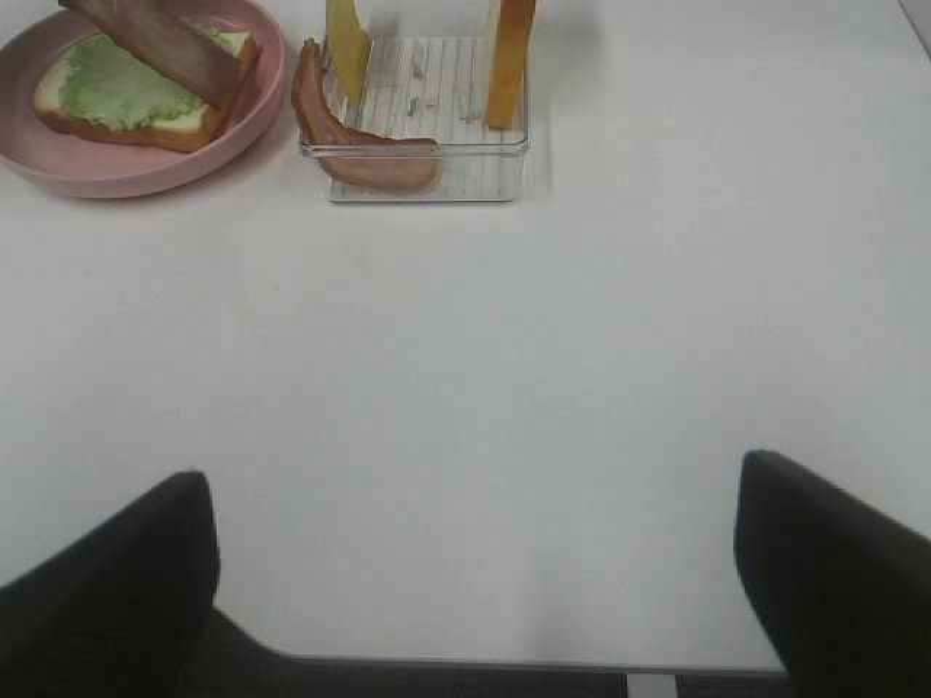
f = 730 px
Query: Does the TCP fall short of the plate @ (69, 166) after 80 centimeters along its heading? True or false?
Result: False.
Query: Tell me the sideways distance I'd have to cover to line up with the plate.
Result: Left: 24.2 centimeters.
